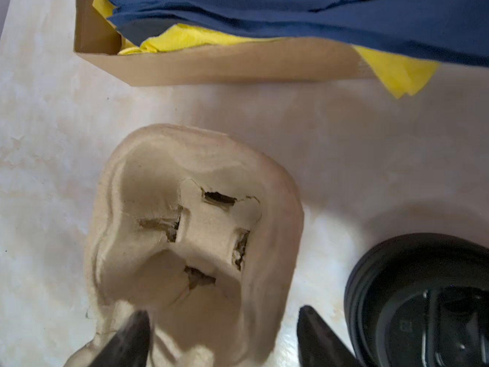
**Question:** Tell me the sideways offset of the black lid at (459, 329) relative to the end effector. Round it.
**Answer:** 0.11 m to the right

